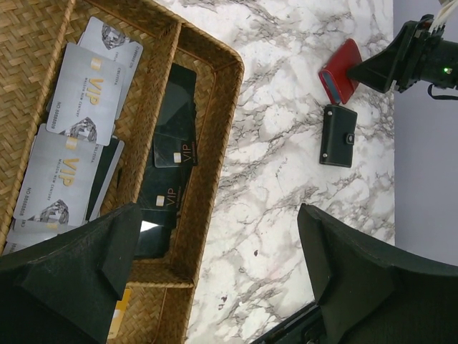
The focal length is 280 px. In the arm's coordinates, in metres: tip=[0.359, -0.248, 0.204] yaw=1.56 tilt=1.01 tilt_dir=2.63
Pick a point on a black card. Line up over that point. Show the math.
Black card: pixel (174, 152)
Going straight down, the gripper lands at: (136, 191)
Error right in the image ≈ 0.056 m
Error up in the image ≈ 0.038 m
Image right, in the arm's axes = (cos(yaw), sin(yaw)) = (cos(1.56), sin(1.56)) = (0.011, 1.000)
Image up, in the arm's axes = (-sin(yaw), cos(yaw)) = (-1.000, 0.011)
Move = error right × image right + error up × image up = 0.056 × (0.011, 1.000) + 0.038 × (-1.000, 0.011) = (-0.037, 0.056) m
New position = tip + move = (0.359, -0.248) + (-0.037, 0.056) = (0.322, -0.192) m
Length of the move = √((-0.037)² + 0.056²) = 0.067 m
Already lined up (within 0.02 m)? 0.067 ≥ 0.02, so no
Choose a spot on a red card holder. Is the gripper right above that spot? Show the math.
Red card holder: pixel (339, 87)
Going straight down, the gripper lands at: (136, 191)
Error right in the image ≈ 0.355 m
Error up in the image ≈ 0.154 m
Image right, in the arm's axes = (cos(yaw), sin(yaw)) = (cos(1.56), sin(1.56)) = (0.011, 1.000)
Image up, in the arm's axes = (-sin(yaw), cos(yaw)) = (-1.000, 0.011)
Move = error right × image right + error up × image up = 0.355 × (0.011, 1.000) + 0.154 × (-1.000, 0.011) = (-0.150, 0.357) m
New position = tip + move = (0.359, -0.248) + (-0.150, 0.357) = (0.209, 0.109) m
Length of the move = √((-0.150)² + 0.357²) = 0.387 m
Lined up (within 0.02 m)? 0.387 ≥ 0.02, so no
